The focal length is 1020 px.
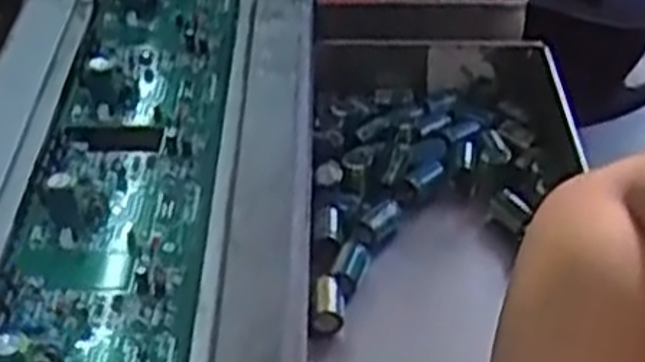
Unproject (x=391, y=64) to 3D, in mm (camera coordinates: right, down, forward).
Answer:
(45, -76, 663)

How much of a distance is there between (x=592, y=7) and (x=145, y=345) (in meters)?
0.62

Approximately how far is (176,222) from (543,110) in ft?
0.85

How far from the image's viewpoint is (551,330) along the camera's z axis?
1.127ft

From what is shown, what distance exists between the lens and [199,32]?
2.194 ft

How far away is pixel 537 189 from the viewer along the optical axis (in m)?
0.58

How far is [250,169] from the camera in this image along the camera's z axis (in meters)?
0.54

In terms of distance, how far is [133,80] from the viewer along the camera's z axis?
0.62m

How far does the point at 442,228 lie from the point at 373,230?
0.160 feet

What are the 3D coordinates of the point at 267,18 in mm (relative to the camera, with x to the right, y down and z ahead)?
(-36, -108, 672)

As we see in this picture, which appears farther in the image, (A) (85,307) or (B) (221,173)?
(B) (221,173)

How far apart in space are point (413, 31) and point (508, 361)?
14.09 inches

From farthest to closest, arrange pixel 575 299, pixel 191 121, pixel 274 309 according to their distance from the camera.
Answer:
pixel 191 121 > pixel 274 309 > pixel 575 299

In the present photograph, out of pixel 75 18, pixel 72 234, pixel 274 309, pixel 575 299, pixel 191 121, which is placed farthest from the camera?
pixel 75 18

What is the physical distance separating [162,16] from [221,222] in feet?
0.73

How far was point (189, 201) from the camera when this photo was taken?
538 millimetres

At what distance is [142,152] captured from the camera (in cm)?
56.4

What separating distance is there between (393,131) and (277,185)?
0.391 ft

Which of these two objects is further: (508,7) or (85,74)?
(508,7)

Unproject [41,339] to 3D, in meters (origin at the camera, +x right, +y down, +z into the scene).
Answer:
(-0.129, 0.073, 0.460)

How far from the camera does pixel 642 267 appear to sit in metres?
0.34

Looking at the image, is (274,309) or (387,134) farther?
(387,134)

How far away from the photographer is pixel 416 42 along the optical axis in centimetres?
65.8
